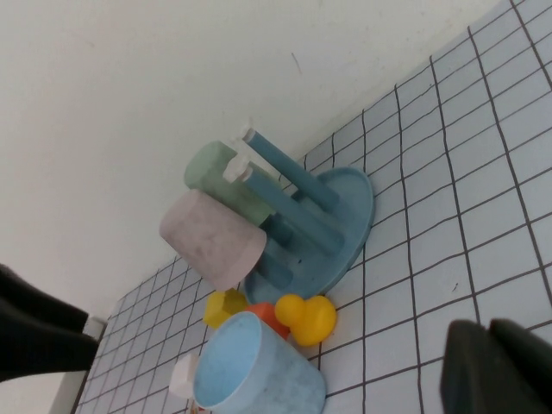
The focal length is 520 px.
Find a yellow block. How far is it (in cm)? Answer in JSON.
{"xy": [222, 305], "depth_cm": 45.8}
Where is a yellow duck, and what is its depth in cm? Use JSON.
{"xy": [311, 318], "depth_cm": 38.1}
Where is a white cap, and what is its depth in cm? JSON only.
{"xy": [181, 385], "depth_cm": 45.1}
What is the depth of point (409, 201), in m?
0.404
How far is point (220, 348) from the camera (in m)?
0.366
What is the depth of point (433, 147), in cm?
42.2
